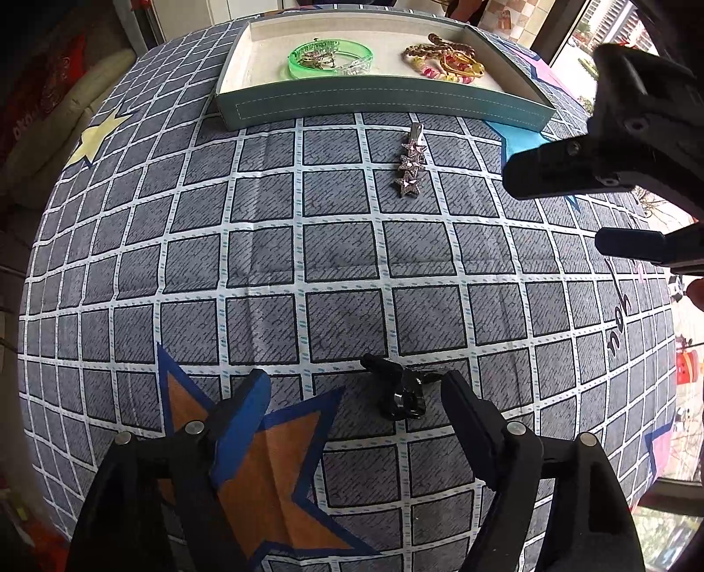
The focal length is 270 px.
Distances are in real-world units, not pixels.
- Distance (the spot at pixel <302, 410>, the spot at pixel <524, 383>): 12cm
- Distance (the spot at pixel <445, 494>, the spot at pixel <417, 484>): 2cm
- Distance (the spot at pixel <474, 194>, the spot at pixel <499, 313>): 8cm
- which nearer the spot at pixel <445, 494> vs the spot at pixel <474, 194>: The spot at pixel <445, 494>
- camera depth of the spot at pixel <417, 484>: 12cm
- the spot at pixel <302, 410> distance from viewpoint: 12cm
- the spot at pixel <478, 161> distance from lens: 16cm
